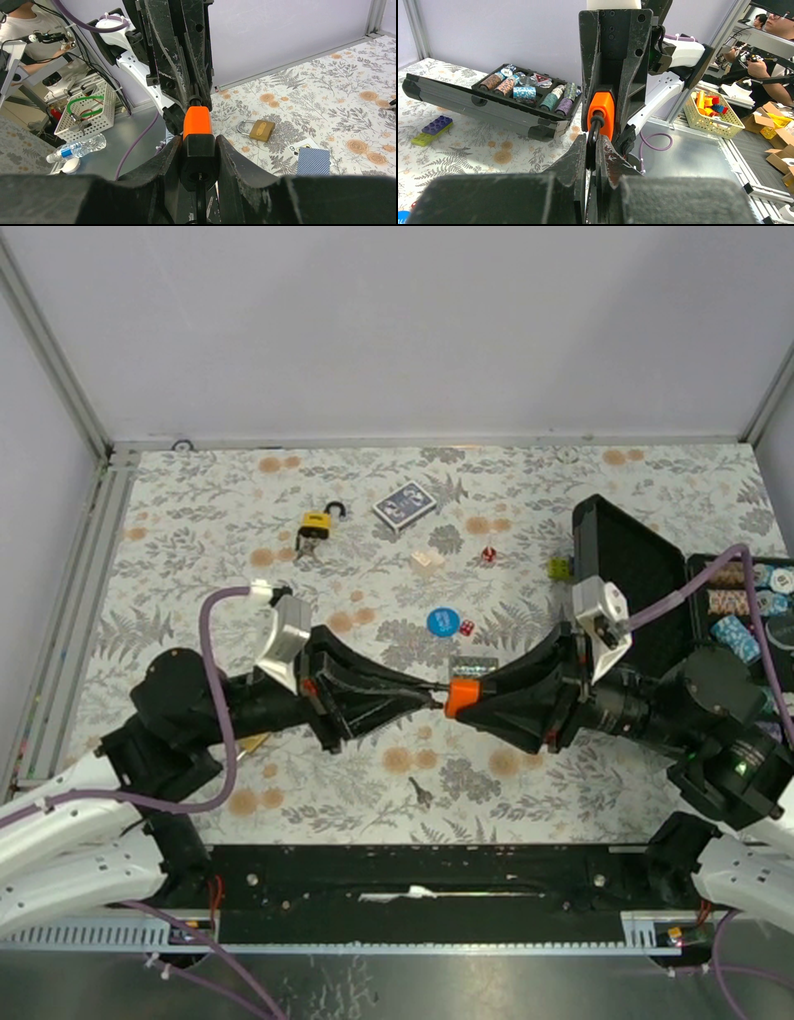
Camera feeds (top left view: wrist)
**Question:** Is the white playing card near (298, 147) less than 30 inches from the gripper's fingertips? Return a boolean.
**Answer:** True

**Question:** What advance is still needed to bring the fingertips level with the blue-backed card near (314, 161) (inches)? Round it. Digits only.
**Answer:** 5

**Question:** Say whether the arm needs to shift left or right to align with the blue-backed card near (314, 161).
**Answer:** right

